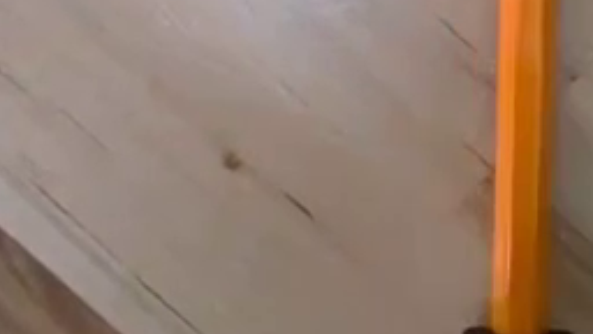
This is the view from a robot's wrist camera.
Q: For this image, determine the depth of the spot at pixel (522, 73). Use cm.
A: 10.2 centimeters.
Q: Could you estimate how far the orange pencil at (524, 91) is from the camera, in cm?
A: Approximately 10.2 centimeters.
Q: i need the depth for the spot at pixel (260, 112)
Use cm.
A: Its depth is about 11.5 centimeters.
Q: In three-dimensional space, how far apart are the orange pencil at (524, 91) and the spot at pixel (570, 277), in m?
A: Somewhere around 0.028 meters.
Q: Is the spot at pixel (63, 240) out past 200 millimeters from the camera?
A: No.
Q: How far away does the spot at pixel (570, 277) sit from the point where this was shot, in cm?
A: The depth is 10.6 centimeters.
